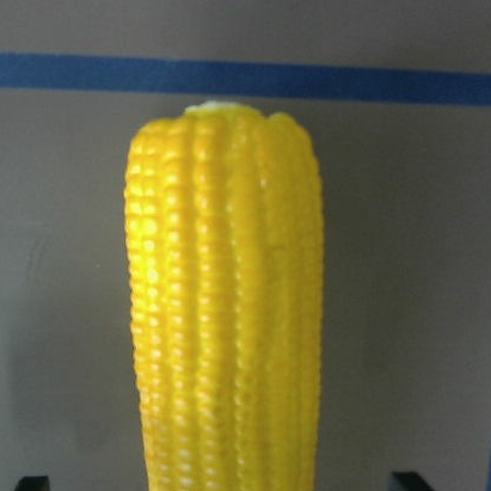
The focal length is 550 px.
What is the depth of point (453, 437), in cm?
18.8
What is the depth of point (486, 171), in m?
0.17
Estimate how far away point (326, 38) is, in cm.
16.3
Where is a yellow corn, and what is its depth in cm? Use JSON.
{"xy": [222, 191], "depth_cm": 12.3}
